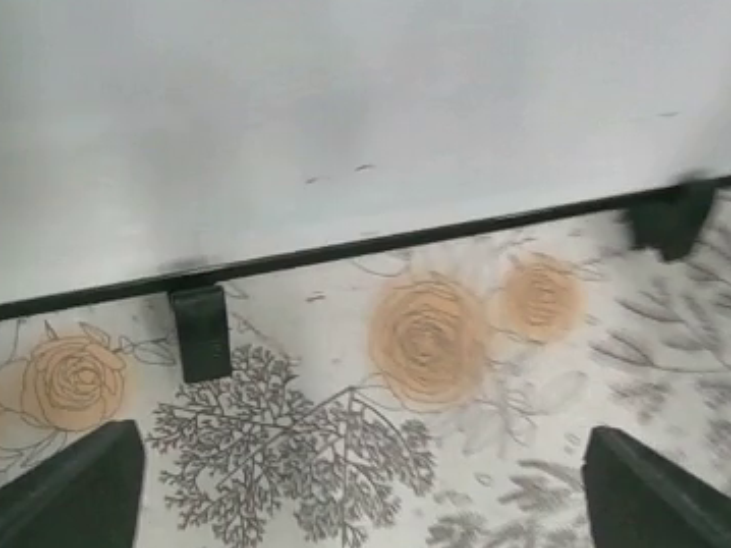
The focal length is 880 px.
If you stretched a string from the spot at pixel (389,396) straight to the spot at pixel (53,267), how long would it be? I need it in cm. Round it. Return JSON.
Answer:
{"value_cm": 11}
If I'm looking through this camera, how far away is the whiteboard at (328,21)? I need it in cm. Round it. Return JSON.
Answer:
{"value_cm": 18}
Could you estimate how far the spot at pixel (17,544) is from the camera? I need it in cm. Round it. Return JSON.
Answer:
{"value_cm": 10}
Distance between the spot at pixel (17,544) and the whiteboard at (328,21) please
I need it in cm. Round it. Return JSON.
Answer:
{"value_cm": 12}
What's farther from the viewpoint: the spot at pixel (127,92) or the patterned tablecloth at (328,453)? Return JSON.
Answer:
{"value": "patterned tablecloth at (328,453)"}
Estimate how far the spot at pixel (76,233) lies from the patterned tablecloth at (328,453) in the physical scene. I need it in cm. Round it. Return JSON.
Answer:
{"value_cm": 10}
the camera and the spot at pixel (76,233) less than 12 cm apart? Return JSON.
Answer:
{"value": false}
